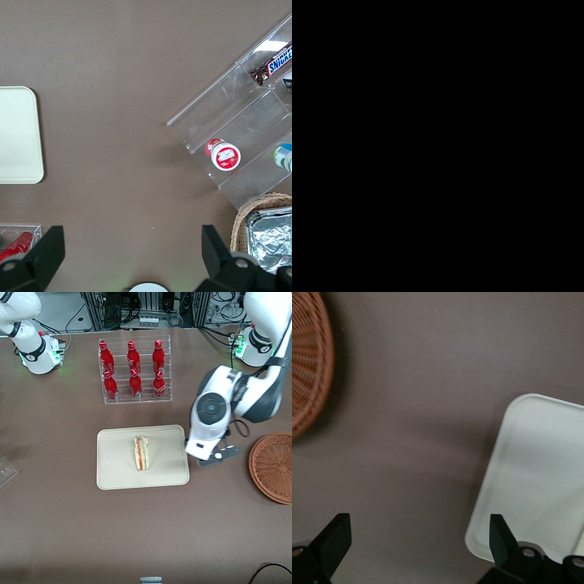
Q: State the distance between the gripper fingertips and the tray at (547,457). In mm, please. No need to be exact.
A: Approximately 234 mm.
